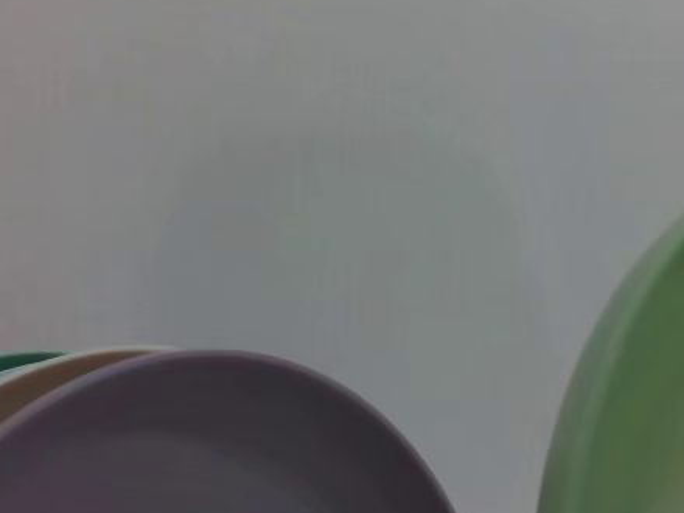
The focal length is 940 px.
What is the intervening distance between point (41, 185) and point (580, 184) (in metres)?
0.26

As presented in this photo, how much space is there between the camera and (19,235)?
0.44 metres

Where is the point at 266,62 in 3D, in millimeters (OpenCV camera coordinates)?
(-37, -95, 460)

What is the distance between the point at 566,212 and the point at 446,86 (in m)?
0.09

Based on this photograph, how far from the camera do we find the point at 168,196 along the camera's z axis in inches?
17.69

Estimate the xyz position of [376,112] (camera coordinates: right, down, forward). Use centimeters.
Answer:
(1.7, -7.0, 46.2)

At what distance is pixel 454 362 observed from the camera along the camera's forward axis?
0.45 metres

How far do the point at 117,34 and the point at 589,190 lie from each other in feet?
0.79

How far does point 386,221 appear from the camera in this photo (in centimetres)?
45.3

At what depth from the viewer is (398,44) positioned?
46.6 centimetres

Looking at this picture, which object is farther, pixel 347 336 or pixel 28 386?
pixel 347 336

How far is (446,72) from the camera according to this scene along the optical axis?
467 mm

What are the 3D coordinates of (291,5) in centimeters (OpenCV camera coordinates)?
(-2.5, -12.4, 46.4)

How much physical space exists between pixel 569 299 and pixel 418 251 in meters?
0.08

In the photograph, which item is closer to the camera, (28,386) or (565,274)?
(28,386)

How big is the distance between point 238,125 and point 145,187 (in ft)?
0.18

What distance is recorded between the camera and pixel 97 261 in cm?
44.2

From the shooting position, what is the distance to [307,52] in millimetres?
462

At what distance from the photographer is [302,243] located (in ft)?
1.47

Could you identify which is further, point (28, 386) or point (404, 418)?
point (404, 418)

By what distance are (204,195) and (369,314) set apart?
0.10 metres
